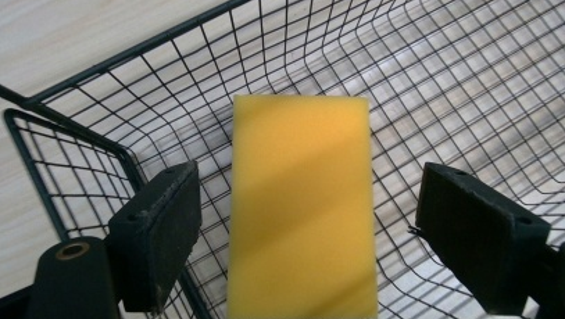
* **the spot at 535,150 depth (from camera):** 7in
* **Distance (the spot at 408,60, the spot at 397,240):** 5in
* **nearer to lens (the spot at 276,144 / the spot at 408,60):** The spot at 276,144
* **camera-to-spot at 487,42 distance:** 8in
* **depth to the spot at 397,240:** 7in
